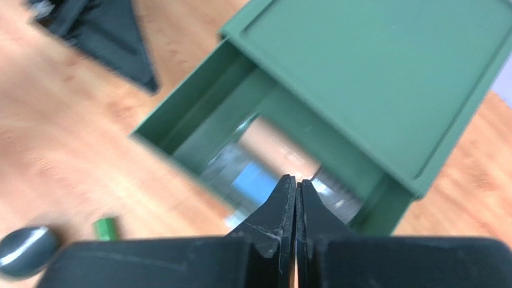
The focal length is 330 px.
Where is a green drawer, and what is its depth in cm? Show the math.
Location: (363, 50)
Opposite edges: (237, 13), (454, 145)
Apparent span = √((454 - 237)² + (145 - 13)²) = 254 px
Physical span ≈ 18.8 cm
Distance = focal length × physical span / apparent span = 330 × 18.8 / 254 = 24.4 cm
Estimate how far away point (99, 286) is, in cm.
3.1
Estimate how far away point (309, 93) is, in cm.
23.6
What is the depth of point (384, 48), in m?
0.26
